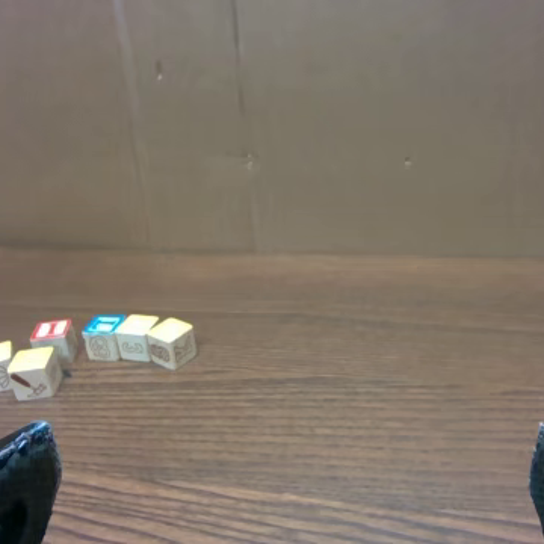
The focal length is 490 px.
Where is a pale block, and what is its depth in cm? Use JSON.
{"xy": [173, 349], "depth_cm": 42.1}
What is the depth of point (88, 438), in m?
0.358
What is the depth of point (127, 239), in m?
0.683
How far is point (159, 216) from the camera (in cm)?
65.9
